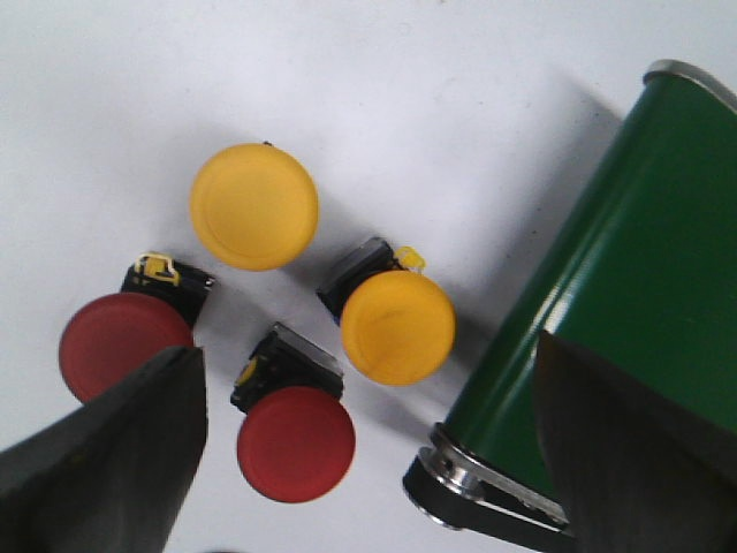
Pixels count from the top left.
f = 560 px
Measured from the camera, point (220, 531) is 26.4 cm away.
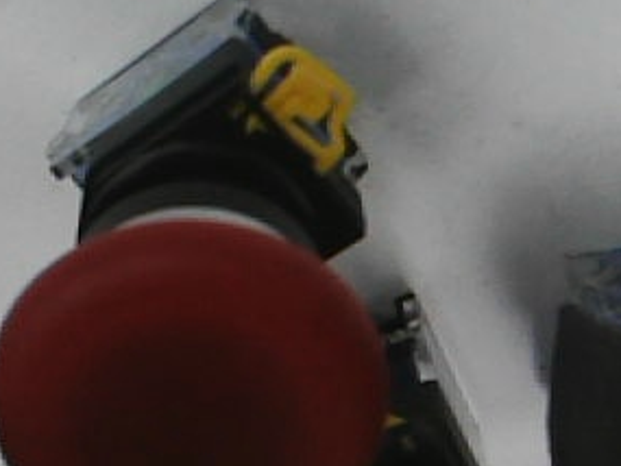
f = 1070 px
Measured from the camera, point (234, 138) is 13.2 cm away.
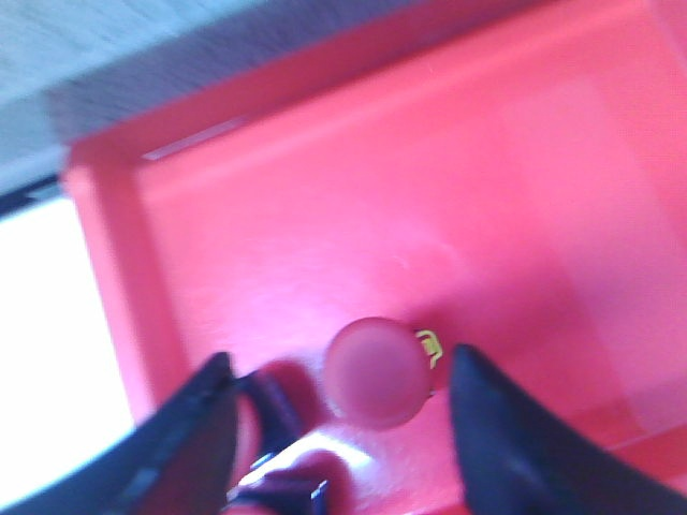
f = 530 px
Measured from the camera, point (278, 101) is 27.4 cm away.
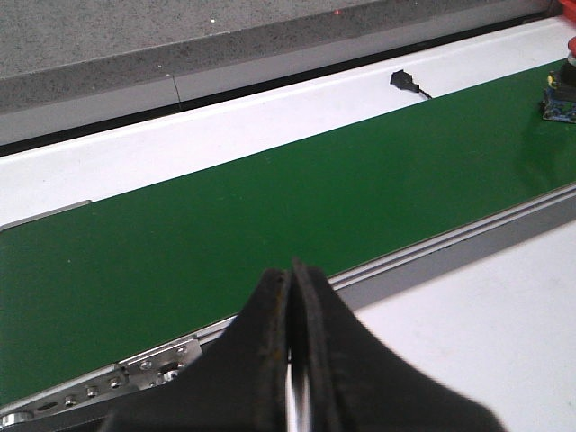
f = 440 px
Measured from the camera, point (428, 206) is 36.6 cm away.
